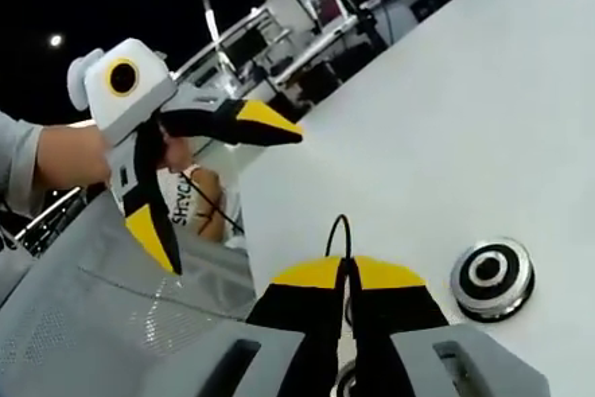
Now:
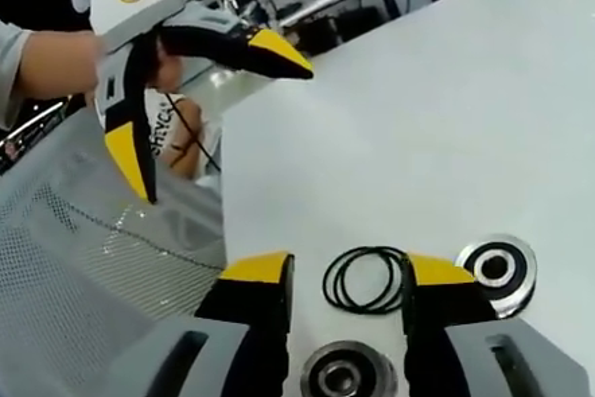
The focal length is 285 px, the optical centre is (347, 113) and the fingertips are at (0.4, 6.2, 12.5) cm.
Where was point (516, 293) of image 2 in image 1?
[509, 291]
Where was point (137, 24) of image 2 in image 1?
[136, 115]
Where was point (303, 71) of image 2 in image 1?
[293, 136]
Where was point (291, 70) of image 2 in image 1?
[282, 136]
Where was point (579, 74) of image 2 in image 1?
[558, 61]
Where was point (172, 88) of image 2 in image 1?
[183, 165]
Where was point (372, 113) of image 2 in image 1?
[371, 151]
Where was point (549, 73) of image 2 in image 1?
[529, 68]
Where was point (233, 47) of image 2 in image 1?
[225, 123]
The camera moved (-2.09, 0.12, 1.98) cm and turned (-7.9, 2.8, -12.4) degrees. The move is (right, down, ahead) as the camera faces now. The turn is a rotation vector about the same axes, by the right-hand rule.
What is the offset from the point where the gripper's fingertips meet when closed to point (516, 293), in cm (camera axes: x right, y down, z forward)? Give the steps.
Same point in image 1: (509, 291)
Lens distortion: too large to triangulate
Depth ≈ 8.9 cm
Right of the camera ≈ 7.3 cm
Down from the camera ≈ 7.8 cm
Offset = (right, down, depth) − fingertips = (7.3, 7.8, 8.9) − (0.4, 6.2, 12.5) = (6.9, 1.6, -3.6) cm
Between the fingers? no
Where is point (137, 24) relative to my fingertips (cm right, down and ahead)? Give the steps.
Same point in image 1: (136, 115)
Lens distortion: too large to triangulate
Depth ≈ 16.1 cm
Right of the camera ≈ -15.5 cm
Down from the camera ≈ -6.5 cm
Offset = (right, down, depth) − fingertips = (-15.5, -6.5, 16.1) − (0.4, 6.2, 12.5) = (-15.9, -12.7, 3.6) cm
Between the fingers? no
